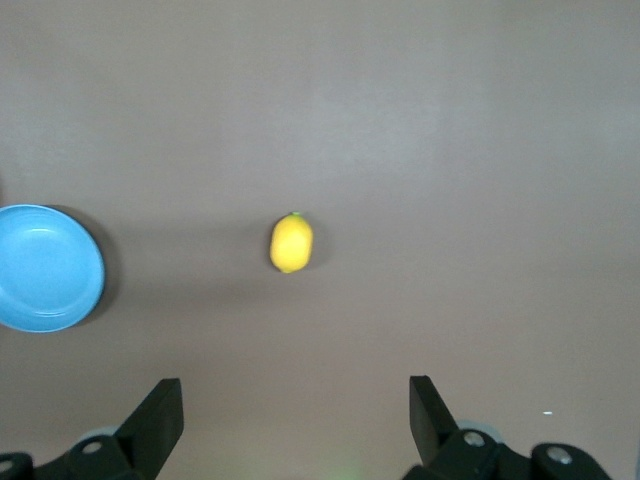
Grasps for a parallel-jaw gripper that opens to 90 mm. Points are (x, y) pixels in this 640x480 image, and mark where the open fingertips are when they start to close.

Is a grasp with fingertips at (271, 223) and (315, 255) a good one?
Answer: Yes

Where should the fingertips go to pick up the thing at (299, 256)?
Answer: [[264, 241], [317, 244]]

